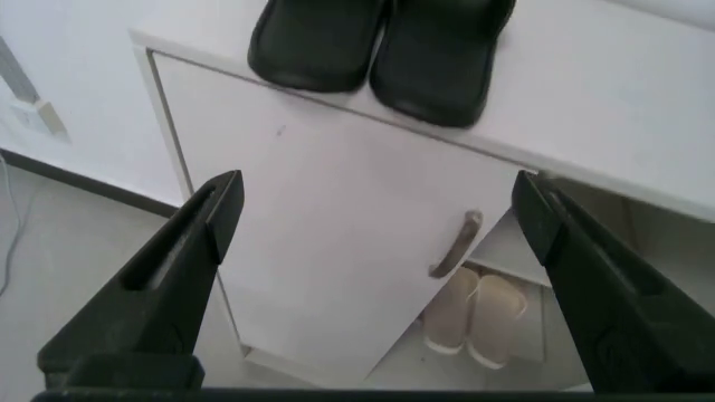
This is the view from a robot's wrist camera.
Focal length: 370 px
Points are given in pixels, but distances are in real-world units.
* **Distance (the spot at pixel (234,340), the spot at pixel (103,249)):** 44.3 centimetres
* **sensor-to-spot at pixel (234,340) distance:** 88.6 centimetres
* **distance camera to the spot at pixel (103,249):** 97.4 centimetres
